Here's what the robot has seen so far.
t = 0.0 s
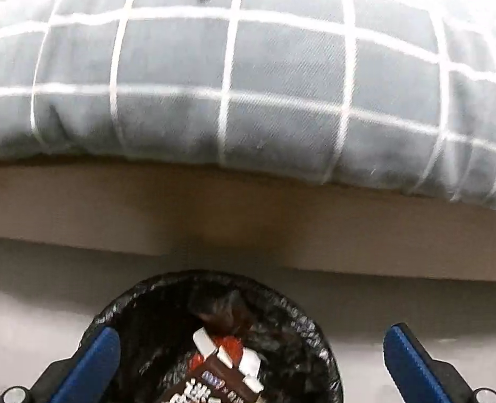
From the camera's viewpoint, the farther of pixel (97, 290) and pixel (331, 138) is pixel (97, 290).
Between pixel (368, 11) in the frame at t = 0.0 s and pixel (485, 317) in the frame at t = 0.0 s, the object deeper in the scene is pixel (485, 317) in the frame at t = 0.0 s.
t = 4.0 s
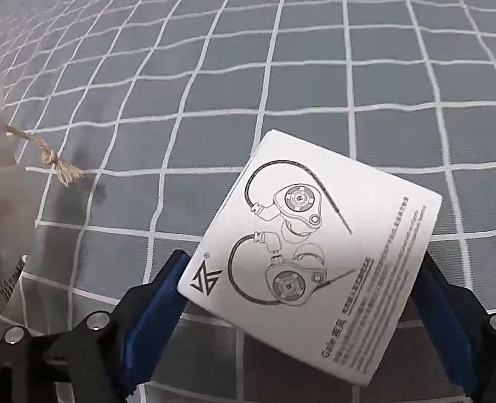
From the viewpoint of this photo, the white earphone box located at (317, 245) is 11 cm away.
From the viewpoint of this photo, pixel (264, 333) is 10 cm away.
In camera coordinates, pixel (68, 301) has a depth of 17 cm.
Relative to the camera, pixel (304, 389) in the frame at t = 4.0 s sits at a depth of 13 cm.
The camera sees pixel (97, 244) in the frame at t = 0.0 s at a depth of 33 cm.
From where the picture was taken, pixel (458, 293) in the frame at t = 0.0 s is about 58 cm away.
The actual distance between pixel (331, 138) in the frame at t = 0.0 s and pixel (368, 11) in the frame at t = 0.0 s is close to 7 cm.
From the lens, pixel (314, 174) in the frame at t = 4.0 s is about 12 cm away.
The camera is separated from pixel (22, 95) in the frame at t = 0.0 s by 13 cm.
